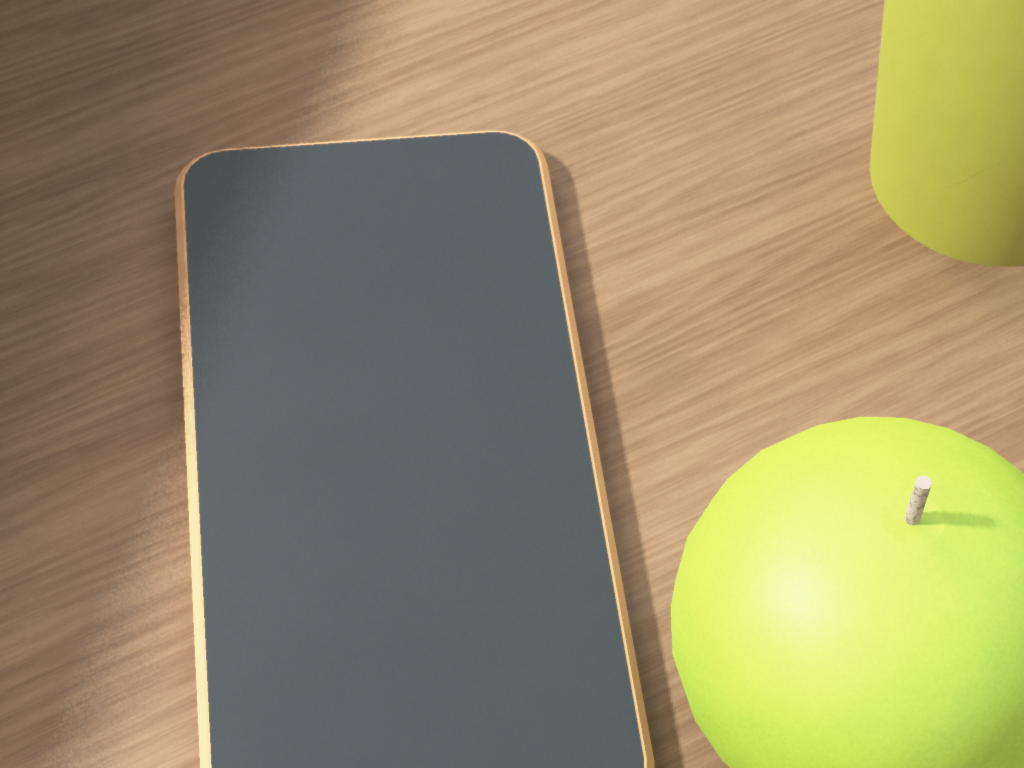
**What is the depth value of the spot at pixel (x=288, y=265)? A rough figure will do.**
444mm

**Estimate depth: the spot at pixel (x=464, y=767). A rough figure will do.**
379mm

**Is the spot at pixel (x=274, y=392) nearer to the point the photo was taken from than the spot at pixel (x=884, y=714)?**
No

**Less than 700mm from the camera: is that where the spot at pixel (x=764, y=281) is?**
Yes

